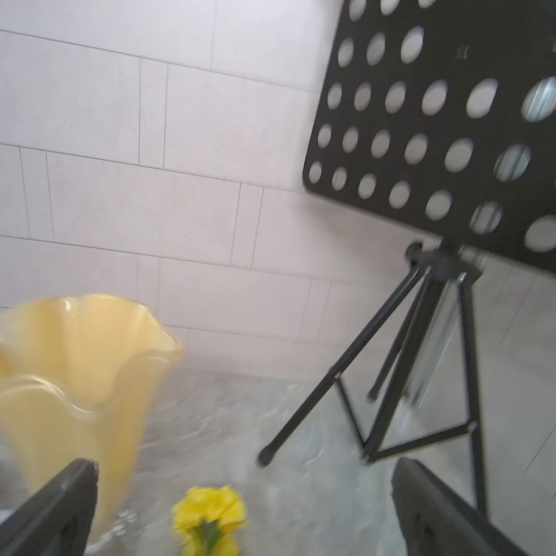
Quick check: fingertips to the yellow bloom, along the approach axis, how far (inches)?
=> 5.2 inches
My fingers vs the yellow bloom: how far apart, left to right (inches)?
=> 1.5 inches left
